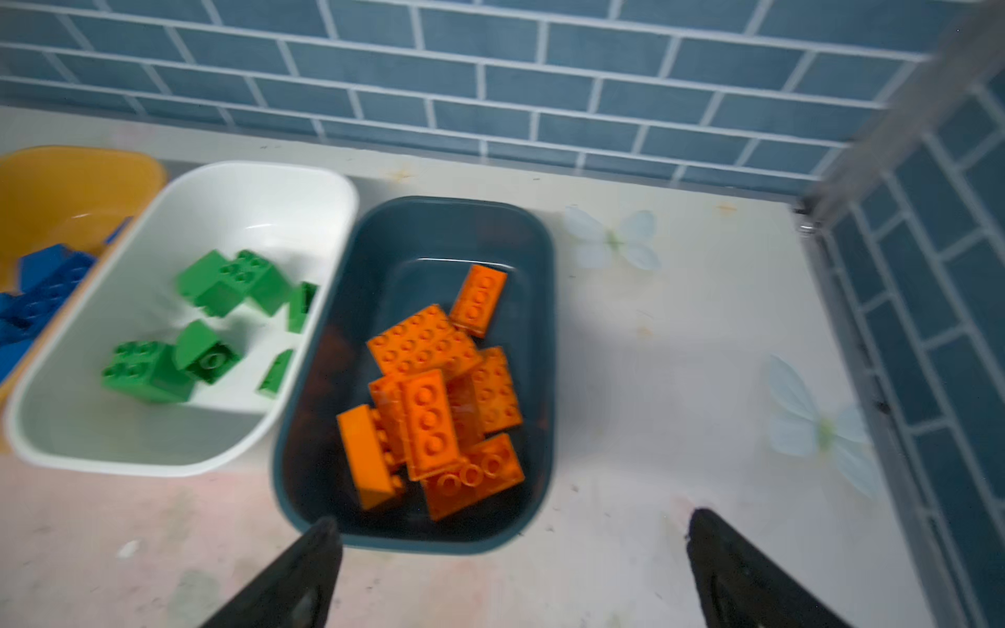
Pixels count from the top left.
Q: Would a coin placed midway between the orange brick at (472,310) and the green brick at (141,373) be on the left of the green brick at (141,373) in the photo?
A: No
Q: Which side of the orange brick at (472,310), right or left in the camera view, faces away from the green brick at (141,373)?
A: Right
